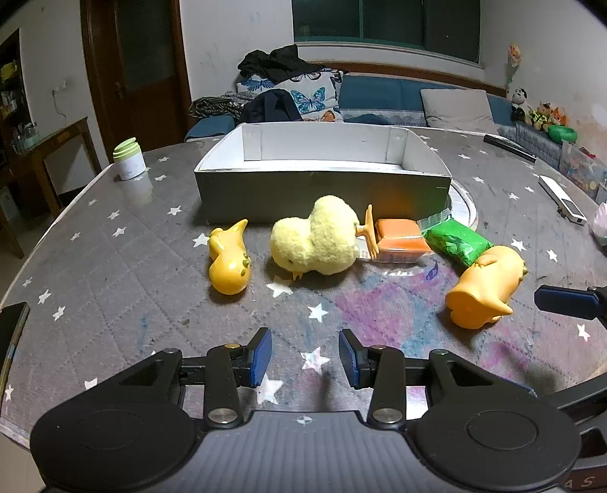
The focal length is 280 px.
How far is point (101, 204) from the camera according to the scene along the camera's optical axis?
415 mm

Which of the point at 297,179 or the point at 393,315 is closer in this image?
the point at 393,315

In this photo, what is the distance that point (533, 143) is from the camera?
1534 mm

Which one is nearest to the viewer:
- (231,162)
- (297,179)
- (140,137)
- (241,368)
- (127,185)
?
(241,368)

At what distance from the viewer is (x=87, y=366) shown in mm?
184

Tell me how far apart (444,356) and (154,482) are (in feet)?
0.32

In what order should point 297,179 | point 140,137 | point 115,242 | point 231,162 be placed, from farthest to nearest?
point 140,137
point 231,162
point 115,242
point 297,179

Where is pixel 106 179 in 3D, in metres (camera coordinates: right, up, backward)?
(-0.465, 0.204, -0.513)

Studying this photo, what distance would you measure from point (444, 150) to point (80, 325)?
68.1 centimetres

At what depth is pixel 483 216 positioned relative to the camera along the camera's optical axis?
1.070 feet

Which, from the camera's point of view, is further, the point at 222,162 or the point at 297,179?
the point at 222,162

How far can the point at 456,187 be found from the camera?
39.3 cm

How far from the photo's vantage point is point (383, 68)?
6.032 feet

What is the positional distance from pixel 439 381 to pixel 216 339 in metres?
0.18

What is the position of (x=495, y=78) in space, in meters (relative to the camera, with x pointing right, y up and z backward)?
(1.924, 1.910, -1.882)

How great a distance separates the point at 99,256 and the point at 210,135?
3.583ft

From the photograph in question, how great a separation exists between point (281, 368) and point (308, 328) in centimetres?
3.9

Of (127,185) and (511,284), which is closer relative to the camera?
(511,284)

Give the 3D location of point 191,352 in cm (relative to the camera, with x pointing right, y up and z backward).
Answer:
(-8.9, -6.7, -20.0)

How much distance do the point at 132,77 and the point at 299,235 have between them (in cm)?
246.6

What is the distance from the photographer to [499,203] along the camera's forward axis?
1.155 ft

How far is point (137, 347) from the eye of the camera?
0.20 m

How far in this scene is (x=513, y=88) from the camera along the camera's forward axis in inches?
66.47
